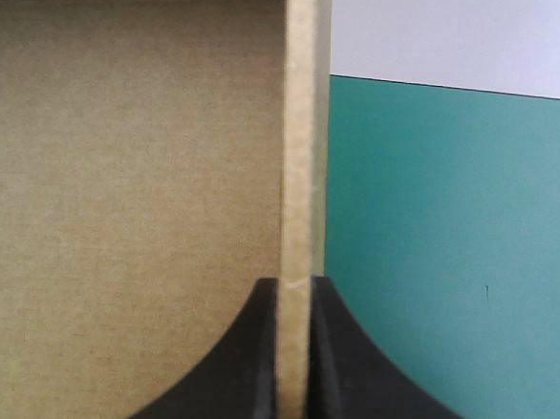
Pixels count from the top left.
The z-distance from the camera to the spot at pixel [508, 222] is 42.3 centimeters.
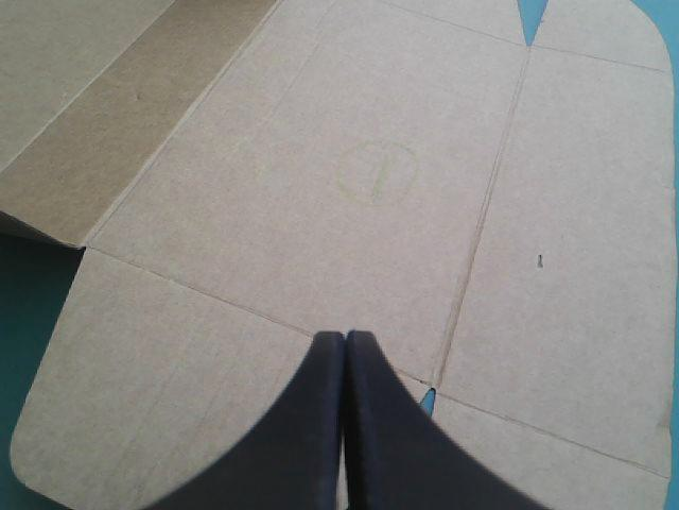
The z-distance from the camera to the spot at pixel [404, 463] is 7.0 centimeters.
